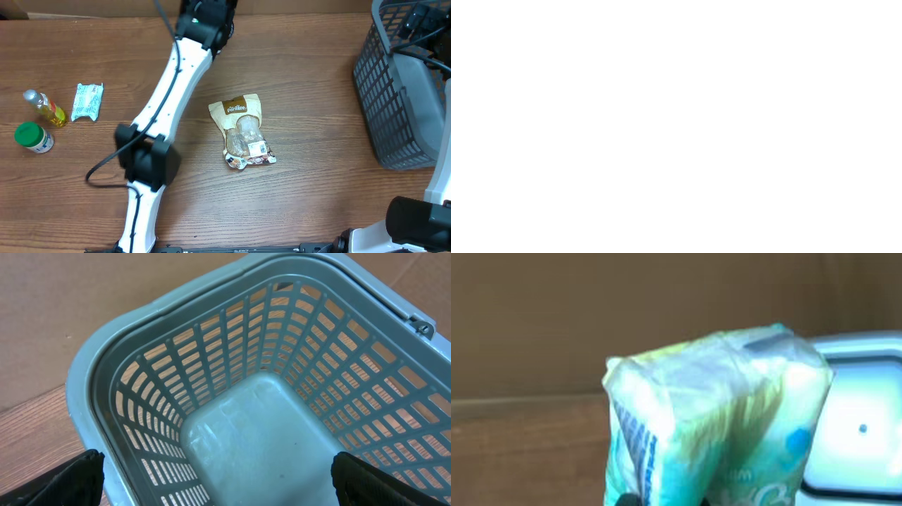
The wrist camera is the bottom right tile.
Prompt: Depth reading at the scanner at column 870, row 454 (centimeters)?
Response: 26.4

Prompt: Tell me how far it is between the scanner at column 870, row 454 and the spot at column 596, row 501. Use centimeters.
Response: 25.0

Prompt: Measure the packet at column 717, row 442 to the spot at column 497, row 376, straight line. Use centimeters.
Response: 46.9

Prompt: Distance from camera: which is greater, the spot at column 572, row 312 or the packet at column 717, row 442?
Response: spot at column 572, row 312

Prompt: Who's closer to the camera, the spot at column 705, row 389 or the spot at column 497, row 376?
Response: spot at column 705, row 389

